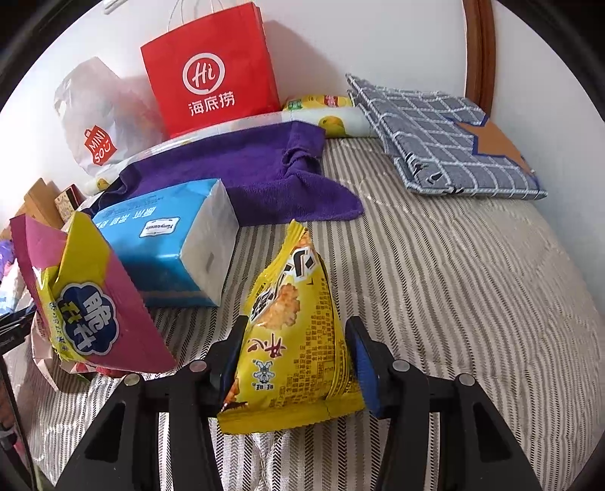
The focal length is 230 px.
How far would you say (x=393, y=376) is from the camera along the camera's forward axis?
0.068 meters

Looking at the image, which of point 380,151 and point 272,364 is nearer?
point 272,364

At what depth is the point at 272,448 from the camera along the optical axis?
8.9cm

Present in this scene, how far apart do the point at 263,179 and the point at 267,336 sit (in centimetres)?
20.3

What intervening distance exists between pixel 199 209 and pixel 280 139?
23.9 centimetres

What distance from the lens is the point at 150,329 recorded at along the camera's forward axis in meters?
0.109

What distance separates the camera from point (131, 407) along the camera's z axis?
47 millimetres

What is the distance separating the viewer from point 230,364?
2.99 inches

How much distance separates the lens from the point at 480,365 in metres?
0.098

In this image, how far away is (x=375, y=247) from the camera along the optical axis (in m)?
0.171

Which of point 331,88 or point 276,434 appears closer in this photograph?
point 276,434

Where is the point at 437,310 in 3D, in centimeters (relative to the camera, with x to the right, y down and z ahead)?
(8.9, 3.1, 12.9)

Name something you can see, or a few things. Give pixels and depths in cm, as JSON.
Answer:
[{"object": "purple towel", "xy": [246, 170], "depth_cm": 27.6}, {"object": "upright yellow snack bag", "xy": [295, 321], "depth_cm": 8.6}, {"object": "blue tissue pack", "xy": [163, 242], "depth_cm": 11.4}, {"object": "red paper bag", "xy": [212, 76], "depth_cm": 28.6}]

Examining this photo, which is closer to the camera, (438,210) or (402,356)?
(402,356)

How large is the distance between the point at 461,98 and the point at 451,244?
389mm

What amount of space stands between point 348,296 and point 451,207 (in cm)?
15.6

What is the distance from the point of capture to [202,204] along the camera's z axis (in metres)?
0.135

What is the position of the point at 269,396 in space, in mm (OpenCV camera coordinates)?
(-10, 48, 73)
